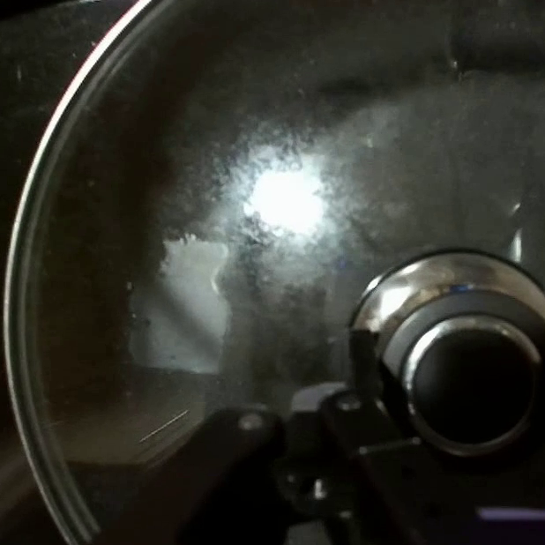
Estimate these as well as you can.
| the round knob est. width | 32 mm |
